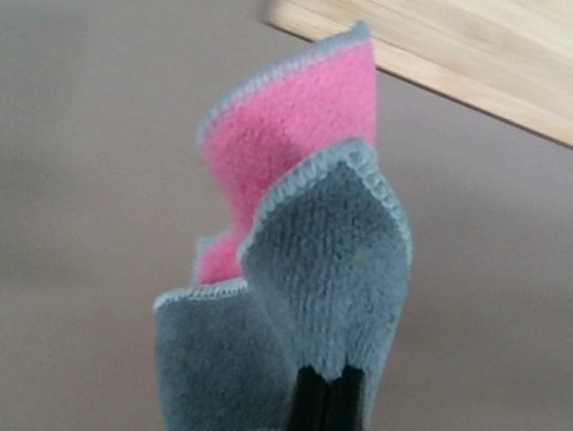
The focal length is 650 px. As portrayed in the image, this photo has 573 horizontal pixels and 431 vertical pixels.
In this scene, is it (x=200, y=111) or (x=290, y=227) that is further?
(x=200, y=111)

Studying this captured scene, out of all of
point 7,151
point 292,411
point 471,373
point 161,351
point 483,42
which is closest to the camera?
point 292,411

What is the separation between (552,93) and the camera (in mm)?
510

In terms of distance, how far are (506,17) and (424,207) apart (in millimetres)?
163

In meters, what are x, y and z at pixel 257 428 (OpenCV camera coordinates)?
(-0.007, 0.056, 0.177)

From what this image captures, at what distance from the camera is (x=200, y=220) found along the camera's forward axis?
1.596 feet

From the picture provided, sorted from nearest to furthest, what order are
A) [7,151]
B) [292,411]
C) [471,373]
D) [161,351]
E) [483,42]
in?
[292,411] < [161,351] < [7,151] < [483,42] < [471,373]

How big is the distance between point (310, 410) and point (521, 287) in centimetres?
46.2

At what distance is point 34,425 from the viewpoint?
49.9 centimetres

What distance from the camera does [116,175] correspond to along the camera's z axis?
0.467 metres

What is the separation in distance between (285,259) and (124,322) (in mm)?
369

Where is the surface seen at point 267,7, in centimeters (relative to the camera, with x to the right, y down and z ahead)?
(-1.3, -14.7, 45.7)

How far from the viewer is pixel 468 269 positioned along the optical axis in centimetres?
54.2

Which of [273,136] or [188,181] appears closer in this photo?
[273,136]

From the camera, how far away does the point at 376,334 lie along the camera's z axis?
152 millimetres

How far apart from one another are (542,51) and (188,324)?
1.406ft

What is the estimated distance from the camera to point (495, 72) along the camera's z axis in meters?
0.493

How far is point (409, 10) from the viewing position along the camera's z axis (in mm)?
465

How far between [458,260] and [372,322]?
40.6 cm

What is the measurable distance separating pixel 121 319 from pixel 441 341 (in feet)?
0.858

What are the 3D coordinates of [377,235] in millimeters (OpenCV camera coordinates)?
(21, 4, 147)

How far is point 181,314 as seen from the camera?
0.570 ft

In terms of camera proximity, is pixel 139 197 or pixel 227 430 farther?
pixel 139 197
